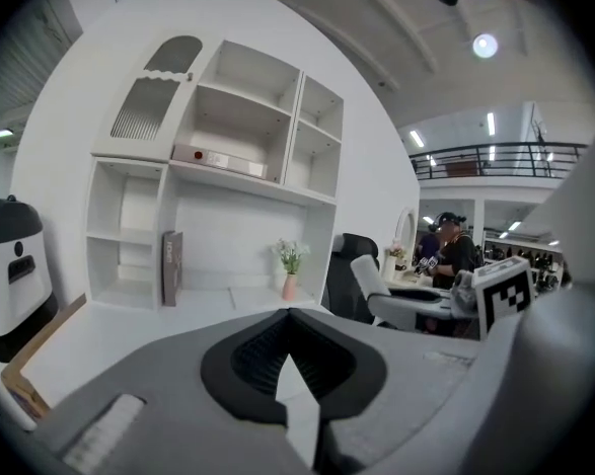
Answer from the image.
Operator: What's the camera's distance to point (238, 139)? [mm]
Robot: 663mm
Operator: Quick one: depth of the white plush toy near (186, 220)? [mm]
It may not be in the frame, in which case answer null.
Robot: null
Operator: Estimate the distance from the camera to point (404, 274). [mm]
Robot: 1558mm
Operator: I want to know how far the book near (172, 266) is from the camera. [mm]
It may not be in the frame, in which case answer null.
Robot: 448mm
